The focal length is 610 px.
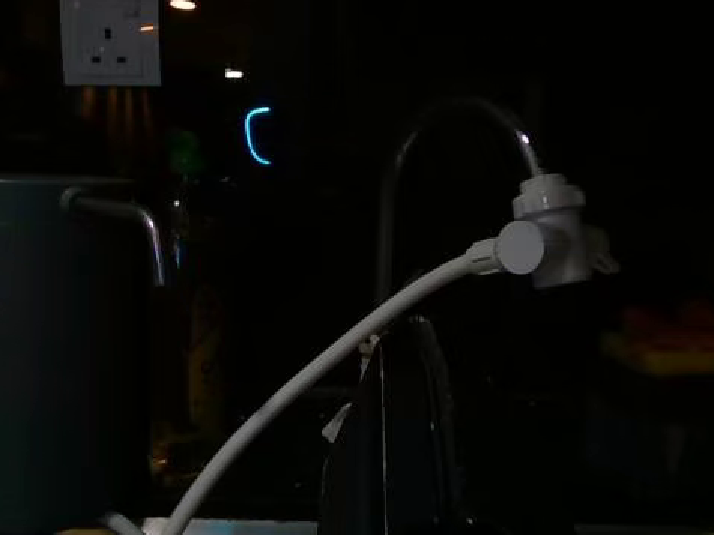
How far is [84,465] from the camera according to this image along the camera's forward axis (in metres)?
0.426

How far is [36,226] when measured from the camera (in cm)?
37.7

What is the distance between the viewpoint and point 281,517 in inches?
18.41

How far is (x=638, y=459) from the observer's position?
0.491 m

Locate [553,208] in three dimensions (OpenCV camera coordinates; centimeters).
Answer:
(10.7, -3.3, 32.6)

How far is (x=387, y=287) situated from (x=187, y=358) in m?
0.162

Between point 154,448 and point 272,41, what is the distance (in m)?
0.342

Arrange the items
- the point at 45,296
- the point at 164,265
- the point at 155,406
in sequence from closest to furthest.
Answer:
the point at 164,265 < the point at 45,296 < the point at 155,406

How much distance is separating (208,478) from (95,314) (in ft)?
0.438

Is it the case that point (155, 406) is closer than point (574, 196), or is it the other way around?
point (574, 196)

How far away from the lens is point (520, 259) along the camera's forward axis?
1.033 ft

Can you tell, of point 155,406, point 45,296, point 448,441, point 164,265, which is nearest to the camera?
point 448,441

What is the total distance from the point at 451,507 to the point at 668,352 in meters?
0.463

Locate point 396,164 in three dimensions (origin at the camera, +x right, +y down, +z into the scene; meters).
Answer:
(0.029, -0.077, 0.449)

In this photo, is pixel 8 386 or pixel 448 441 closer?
pixel 448 441

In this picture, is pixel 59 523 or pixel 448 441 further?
pixel 59 523

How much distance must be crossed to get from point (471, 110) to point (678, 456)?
324 millimetres

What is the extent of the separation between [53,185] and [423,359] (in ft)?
1.171

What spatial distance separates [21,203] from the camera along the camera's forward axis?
0.373 metres

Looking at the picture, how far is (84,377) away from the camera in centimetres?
41.2

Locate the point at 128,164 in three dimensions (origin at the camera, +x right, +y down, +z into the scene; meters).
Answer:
(-0.196, -0.089, 0.520)

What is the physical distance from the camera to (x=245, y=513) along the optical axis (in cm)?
47.2

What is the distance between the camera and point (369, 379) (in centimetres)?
8.7
